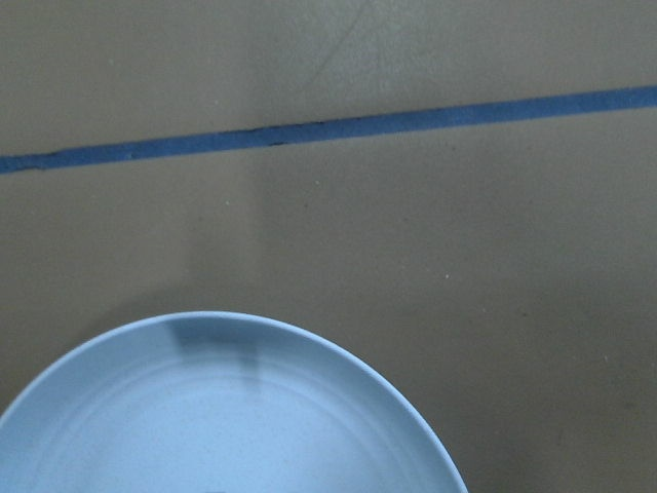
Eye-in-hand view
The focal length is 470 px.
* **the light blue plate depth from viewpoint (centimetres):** 22.5
